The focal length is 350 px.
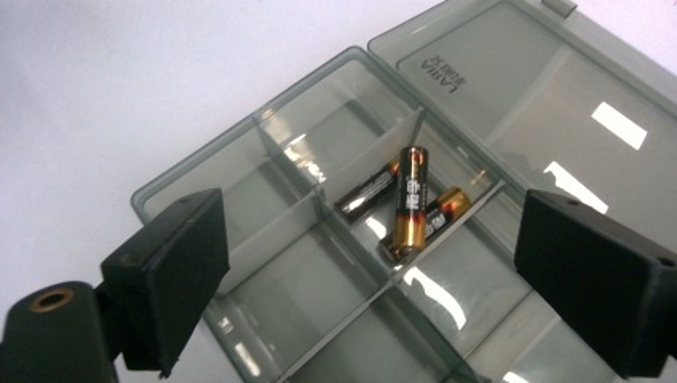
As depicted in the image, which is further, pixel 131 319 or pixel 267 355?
pixel 267 355

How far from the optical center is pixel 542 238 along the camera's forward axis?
8.4 centimetres

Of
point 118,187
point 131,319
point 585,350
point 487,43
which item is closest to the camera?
point 131,319

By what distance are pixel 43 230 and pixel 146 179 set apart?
59mm

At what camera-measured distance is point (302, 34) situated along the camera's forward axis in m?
0.230

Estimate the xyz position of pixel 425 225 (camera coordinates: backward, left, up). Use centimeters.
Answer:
(-16.6, -4.2, -1.7)

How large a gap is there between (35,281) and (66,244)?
2.2 centimetres

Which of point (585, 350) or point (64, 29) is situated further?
point (64, 29)

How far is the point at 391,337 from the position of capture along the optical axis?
0.533ft

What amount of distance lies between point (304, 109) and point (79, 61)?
15.5 cm

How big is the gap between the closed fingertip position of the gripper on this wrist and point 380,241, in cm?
6.3

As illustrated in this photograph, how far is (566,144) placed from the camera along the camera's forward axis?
0.196 meters

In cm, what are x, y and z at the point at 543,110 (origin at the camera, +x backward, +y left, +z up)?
(-20.4, -12.1, 4.7)

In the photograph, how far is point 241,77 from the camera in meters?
0.219

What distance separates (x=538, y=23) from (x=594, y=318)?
221 mm

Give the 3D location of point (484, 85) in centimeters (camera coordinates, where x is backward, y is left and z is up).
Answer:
(-20.8, -8.8, 6.4)

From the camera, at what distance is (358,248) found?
0.165 m

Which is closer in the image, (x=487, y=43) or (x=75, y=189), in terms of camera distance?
(x=75, y=189)

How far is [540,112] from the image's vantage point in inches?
8.00

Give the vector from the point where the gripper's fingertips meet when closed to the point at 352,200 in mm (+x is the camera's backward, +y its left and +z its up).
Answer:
(-64, 2, 2)

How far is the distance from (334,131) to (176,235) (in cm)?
14.2

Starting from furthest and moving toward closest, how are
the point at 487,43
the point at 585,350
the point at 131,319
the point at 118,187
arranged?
the point at 487,43 > the point at 118,187 > the point at 585,350 > the point at 131,319

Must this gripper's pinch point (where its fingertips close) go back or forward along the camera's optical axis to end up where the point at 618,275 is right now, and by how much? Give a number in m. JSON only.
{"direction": "back", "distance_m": 0.048}

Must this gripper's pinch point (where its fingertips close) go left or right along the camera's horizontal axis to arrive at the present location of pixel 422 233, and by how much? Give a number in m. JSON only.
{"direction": "right", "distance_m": 0.029}

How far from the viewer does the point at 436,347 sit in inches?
6.28

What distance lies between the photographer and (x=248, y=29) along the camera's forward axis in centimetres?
23.3

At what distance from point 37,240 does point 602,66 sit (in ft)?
1.124
